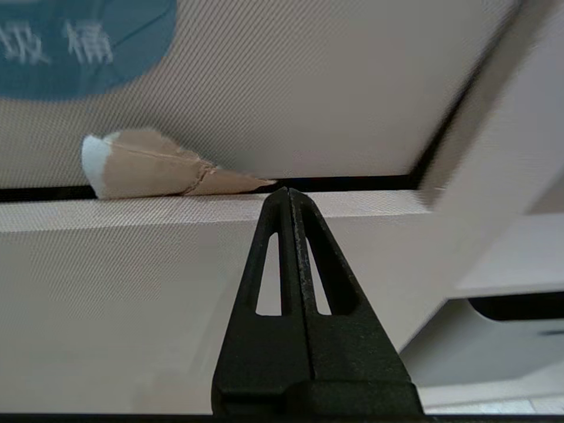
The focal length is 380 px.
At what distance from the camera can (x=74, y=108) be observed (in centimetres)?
12.3

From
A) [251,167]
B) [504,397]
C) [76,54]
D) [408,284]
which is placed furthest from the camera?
[504,397]

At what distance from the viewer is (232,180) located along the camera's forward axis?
15.2cm

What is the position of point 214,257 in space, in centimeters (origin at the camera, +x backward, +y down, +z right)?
(-17.5, 2.1, -3.2)

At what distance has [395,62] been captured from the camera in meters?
0.127

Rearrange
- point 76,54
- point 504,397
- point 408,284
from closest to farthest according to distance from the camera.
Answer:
point 76,54
point 408,284
point 504,397

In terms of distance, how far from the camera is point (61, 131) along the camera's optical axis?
0.130 m

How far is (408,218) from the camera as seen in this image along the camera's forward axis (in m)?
0.170

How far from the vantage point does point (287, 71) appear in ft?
0.405

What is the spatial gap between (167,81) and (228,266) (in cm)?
9.3

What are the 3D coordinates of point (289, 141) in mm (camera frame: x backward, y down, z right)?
(-147, -27, 2)

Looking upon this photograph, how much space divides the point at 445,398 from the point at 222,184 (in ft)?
2.234

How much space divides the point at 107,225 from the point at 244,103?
2.99 inches

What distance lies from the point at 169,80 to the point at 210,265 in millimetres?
90

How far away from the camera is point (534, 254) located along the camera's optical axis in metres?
0.337

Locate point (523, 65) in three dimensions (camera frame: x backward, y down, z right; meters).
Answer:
(-0.127, -0.046, 0.076)

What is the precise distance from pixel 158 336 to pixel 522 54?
22.0 centimetres

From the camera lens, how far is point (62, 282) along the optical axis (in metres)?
0.175

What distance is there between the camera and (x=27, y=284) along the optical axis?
6.79 inches

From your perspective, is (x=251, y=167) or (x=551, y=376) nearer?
(x=251, y=167)

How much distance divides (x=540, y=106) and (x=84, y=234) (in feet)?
0.588

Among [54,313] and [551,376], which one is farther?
[551,376]
